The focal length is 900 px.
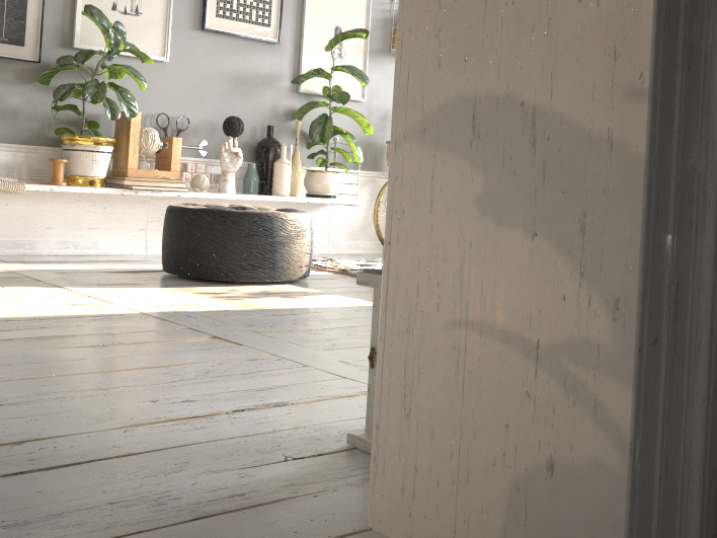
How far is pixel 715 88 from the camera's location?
0.99m

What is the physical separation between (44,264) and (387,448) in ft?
11.8

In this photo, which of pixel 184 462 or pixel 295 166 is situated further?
pixel 295 166

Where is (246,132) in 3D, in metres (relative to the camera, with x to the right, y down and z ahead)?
(-0.73, -0.89, 5.78)

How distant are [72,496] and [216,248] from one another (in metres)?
2.77

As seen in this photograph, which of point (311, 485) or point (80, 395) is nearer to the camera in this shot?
point (311, 485)

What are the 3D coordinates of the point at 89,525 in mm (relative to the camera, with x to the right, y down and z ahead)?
(-361, 342, 1264)

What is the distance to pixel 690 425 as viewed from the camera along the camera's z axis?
1.03 metres

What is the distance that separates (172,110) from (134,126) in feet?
1.54

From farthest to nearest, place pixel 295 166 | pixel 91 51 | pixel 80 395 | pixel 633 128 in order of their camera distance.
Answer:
pixel 295 166 → pixel 91 51 → pixel 80 395 → pixel 633 128

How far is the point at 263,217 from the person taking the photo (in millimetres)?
4122

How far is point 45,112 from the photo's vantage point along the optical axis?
4947 millimetres

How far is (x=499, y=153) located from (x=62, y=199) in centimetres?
437

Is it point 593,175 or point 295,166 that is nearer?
point 593,175

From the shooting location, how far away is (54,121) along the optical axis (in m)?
4.98

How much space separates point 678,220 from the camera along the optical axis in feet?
3.23

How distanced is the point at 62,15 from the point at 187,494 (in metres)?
4.19

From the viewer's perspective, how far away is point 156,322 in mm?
2955

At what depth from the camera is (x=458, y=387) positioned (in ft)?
3.85

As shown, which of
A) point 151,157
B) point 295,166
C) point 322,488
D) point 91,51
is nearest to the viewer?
point 322,488

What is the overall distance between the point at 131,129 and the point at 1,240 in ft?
2.96

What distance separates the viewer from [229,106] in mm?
5676

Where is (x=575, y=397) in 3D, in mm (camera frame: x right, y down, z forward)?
(247, 145, 1031)
